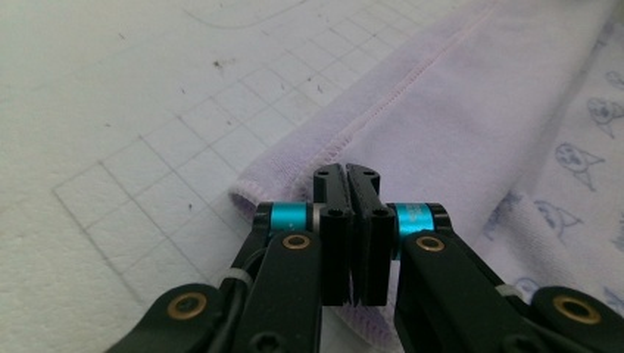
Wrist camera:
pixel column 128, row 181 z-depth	13.3 cm
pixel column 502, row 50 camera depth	21.7 cm
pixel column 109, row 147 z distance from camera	14.0 cm
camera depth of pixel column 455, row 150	16.2 cm
